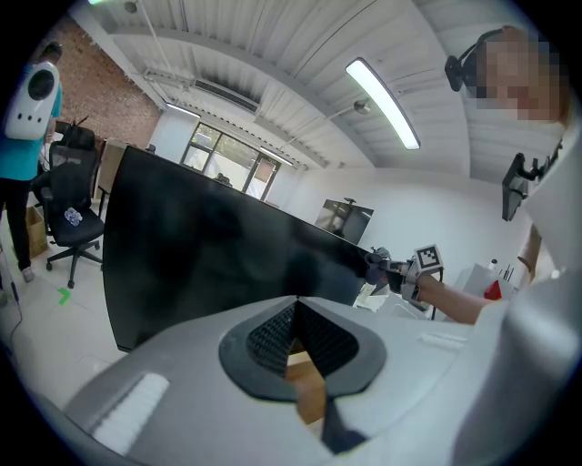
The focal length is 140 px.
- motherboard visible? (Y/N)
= N
- How long would a straight line from the point at (326,220) to the point at (207,187) be? Measure in cm. Digits only.
= 257.7
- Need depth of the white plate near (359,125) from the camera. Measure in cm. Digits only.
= not visible
- The monitor near (200,255) vs the point at (245,187): is the first one nearer the camera? (Y/N)
= Y
